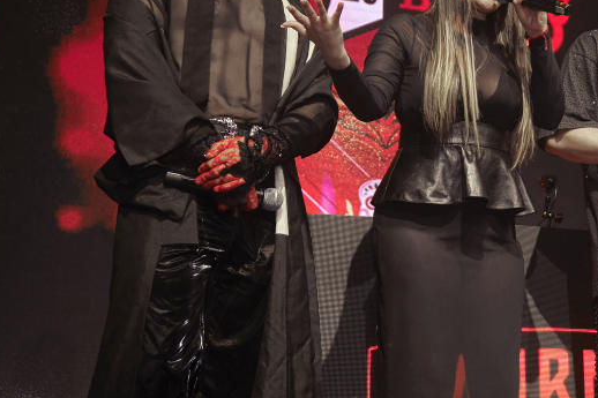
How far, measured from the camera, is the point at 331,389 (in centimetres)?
247

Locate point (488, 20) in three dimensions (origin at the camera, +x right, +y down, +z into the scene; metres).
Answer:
(0.46, -0.44, 2.36)

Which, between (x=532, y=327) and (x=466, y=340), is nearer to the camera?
(x=466, y=340)

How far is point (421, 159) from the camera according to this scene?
2202mm

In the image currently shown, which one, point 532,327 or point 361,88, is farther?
point 532,327

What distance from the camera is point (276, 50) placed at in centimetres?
212

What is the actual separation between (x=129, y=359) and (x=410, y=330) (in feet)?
1.98

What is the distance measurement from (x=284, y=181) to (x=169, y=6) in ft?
1.40

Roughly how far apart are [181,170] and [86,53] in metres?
1.94

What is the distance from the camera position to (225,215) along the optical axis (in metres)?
1.98

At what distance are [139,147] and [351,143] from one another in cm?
239

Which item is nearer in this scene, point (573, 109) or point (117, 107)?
point (117, 107)

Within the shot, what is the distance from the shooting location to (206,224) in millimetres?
1958

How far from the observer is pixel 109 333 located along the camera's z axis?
193cm

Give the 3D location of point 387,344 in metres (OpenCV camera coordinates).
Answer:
(0.20, 0.32, 2.20)

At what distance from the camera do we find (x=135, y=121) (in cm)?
193

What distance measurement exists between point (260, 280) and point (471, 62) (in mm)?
702

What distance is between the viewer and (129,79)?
77.1 inches

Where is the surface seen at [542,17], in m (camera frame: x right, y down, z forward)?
(0.54, -0.40, 2.14)

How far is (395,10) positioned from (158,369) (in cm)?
266

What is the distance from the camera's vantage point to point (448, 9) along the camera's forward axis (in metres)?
2.29
